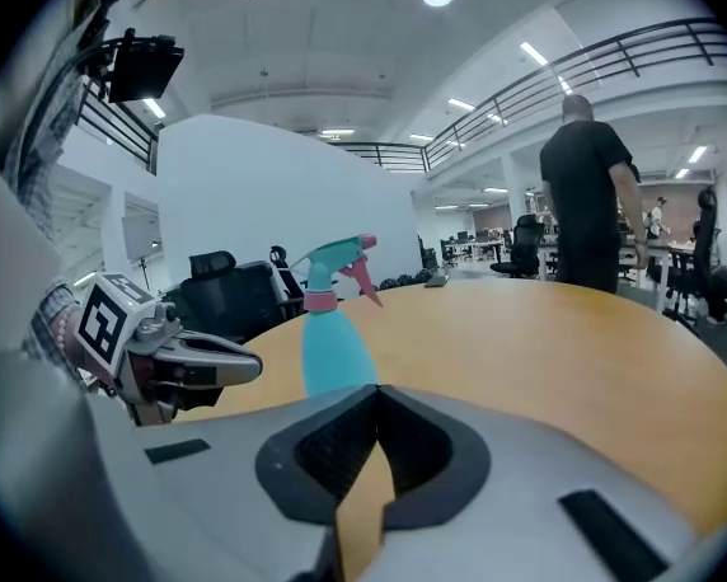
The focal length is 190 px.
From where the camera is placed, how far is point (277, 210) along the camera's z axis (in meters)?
2.337

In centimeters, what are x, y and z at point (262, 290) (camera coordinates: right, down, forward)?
(-101.9, -0.9, 180.7)

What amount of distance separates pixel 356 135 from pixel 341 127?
0.444 m

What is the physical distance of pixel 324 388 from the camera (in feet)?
0.540

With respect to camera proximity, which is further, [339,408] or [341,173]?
[341,173]

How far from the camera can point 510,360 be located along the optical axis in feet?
0.660

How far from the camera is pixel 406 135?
13.776 ft

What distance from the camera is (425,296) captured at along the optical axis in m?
0.576

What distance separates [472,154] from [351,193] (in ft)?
9.373

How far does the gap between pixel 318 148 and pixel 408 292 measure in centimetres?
297.7

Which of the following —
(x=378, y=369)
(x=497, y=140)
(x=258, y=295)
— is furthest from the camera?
(x=497, y=140)

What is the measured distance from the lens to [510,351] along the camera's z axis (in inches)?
8.54

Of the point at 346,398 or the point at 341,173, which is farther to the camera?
the point at 341,173

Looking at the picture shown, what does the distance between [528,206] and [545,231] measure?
62.68 inches

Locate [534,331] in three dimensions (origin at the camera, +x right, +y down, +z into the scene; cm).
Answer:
(28.0, 6.6, 24.3)

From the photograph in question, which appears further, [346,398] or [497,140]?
[497,140]

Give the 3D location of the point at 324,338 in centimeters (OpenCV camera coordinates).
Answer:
(-3.5, 4.3, 16.8)

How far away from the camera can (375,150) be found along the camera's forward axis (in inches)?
163.44

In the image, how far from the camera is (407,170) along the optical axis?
441.7cm

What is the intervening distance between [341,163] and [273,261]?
77.03 inches

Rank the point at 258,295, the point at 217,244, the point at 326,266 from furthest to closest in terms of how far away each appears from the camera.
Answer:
the point at 217,244 → the point at 258,295 → the point at 326,266

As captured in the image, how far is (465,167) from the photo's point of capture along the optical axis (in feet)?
11.432

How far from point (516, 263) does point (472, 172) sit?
275.6 centimetres
